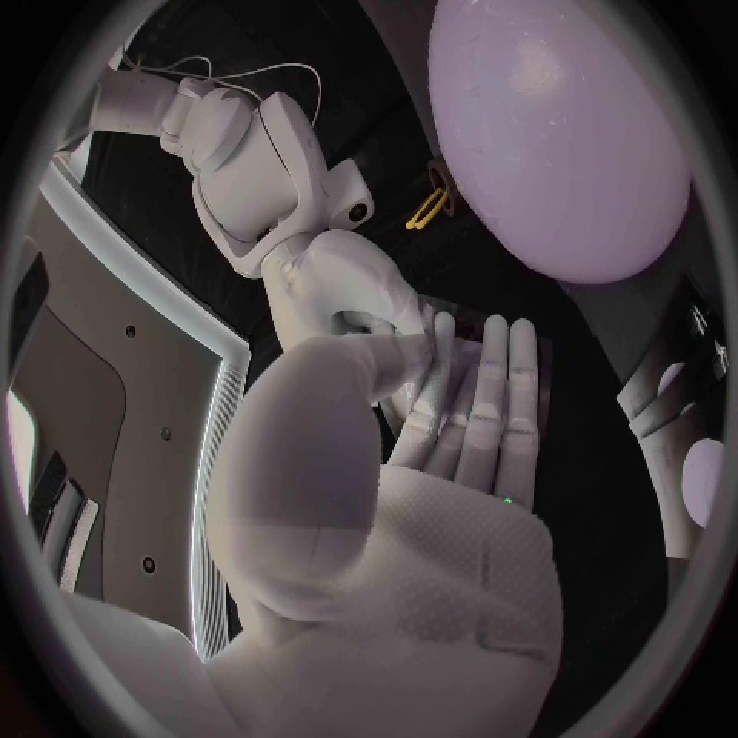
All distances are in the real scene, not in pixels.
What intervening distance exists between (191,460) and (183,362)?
0.495 m

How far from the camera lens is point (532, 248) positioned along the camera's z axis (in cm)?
7.7

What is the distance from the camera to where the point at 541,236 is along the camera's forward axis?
0.067 meters

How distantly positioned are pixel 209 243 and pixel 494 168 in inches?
57.73

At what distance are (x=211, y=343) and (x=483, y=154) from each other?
1663 millimetres

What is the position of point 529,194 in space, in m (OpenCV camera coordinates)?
(0.064, -0.057, 0.058)

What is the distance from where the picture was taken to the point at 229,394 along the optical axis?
127.8 centimetres

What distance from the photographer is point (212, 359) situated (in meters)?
1.207

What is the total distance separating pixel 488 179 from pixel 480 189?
0.010 m

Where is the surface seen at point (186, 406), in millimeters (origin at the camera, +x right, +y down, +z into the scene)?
(-1102, 173, 943)

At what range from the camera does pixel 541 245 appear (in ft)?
0.232

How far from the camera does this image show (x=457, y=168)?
0.088 metres

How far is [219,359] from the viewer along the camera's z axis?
1.257 meters

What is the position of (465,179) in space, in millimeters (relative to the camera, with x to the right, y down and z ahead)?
(50, -82, 87)

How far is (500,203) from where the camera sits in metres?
0.074

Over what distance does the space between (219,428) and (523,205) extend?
5.057ft

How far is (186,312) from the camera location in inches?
42.51
